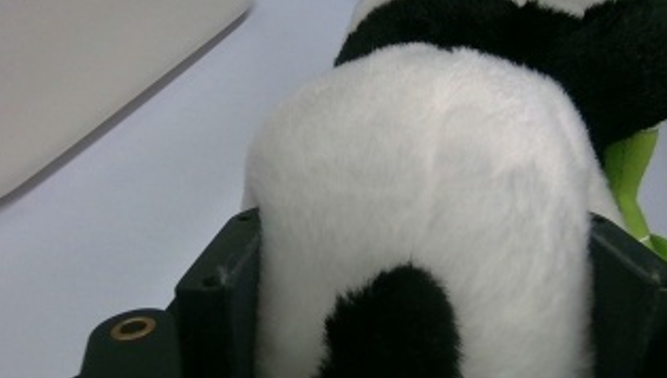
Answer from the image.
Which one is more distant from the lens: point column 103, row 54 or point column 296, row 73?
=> Probably point column 296, row 73.
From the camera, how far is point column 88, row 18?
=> That's 23 centimeters.
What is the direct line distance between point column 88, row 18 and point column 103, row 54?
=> Straight line: 2 centimeters.
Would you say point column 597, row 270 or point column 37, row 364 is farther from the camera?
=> The farther one is point column 37, row 364.
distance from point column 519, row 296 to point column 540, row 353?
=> It comes to 1 centimeter.
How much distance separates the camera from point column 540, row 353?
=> I'd estimate 7 centimeters.
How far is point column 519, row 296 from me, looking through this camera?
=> Roughly 7 centimeters.
